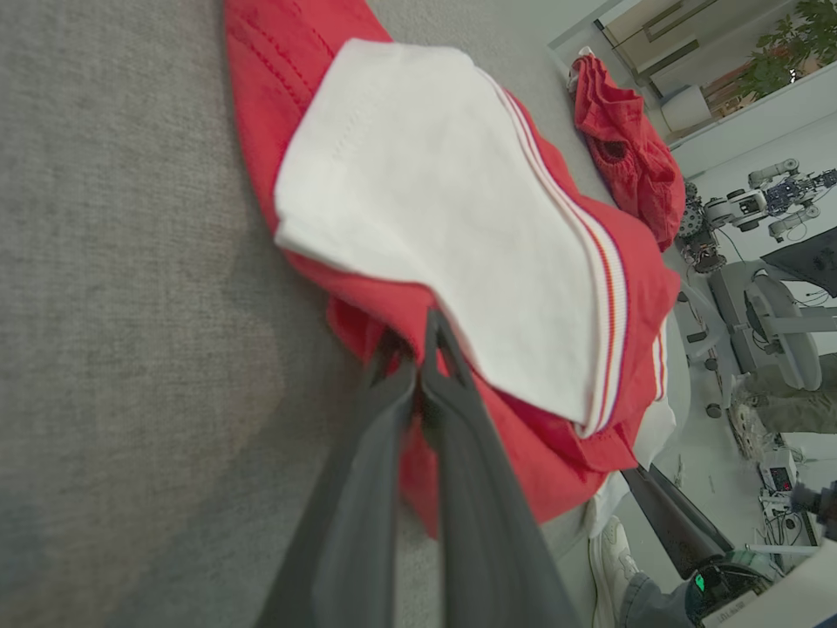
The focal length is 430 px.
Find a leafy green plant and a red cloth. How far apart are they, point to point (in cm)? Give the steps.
Leafy green plant: at (815, 33), depth ≈ 305.8 cm
Red cloth: at (633, 158), depth ≈ 35.3 cm
Offset across the image ≈ 355.6 cm
Depth offset = 305.8 − 35.3 = 270.5 cm
Total distance = √(offset across the image² + depth offset²) = √(355.6² + 270.5²) = 446.8 cm
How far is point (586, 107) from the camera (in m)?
0.361
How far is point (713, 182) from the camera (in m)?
2.838
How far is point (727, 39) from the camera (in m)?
3.226
